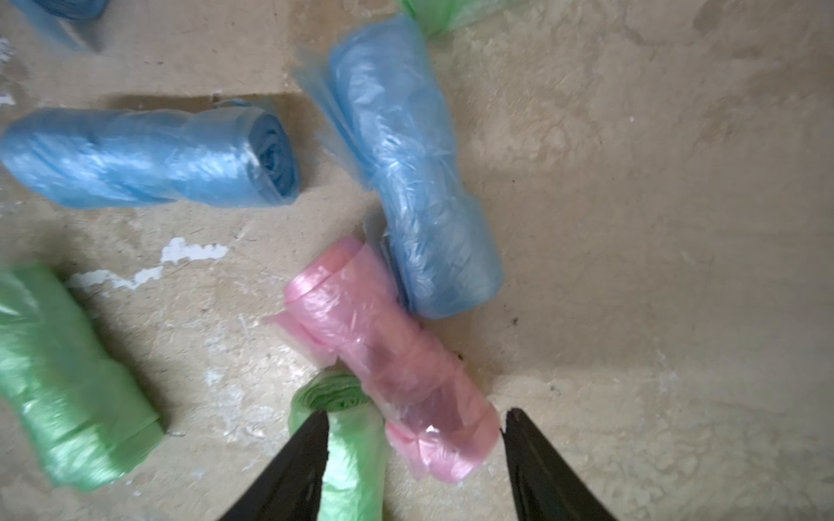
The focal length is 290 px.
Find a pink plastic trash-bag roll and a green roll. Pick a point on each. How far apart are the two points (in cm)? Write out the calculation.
Pink plastic trash-bag roll: at (345, 319), depth ≈ 11.0 cm
Green roll: at (88, 415), depth ≈ 13.1 cm
Difference in the image plane ≈ 12.9 cm
Depth difference = 13.1 - 11.0 = 2.1 cm
Distance = sqrt(difference in the image plane^2 + depth difference^2) = sqrt(12.9^2 + 2.1^2) = 13.1 cm
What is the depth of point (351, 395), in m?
0.132
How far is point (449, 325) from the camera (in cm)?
14.4
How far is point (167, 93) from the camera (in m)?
0.140
